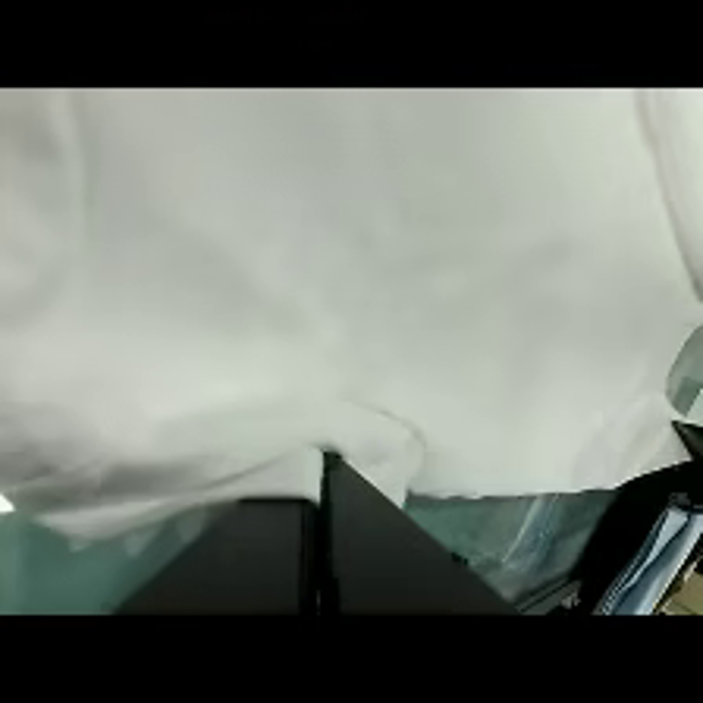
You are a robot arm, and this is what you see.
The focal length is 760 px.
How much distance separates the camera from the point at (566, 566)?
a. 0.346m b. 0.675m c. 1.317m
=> b
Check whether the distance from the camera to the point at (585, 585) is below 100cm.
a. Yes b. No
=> a
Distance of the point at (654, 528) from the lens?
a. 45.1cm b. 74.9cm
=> b
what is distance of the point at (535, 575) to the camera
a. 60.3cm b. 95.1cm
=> a
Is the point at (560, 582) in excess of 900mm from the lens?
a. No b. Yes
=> a
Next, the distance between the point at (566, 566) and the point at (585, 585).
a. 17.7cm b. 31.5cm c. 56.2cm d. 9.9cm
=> d
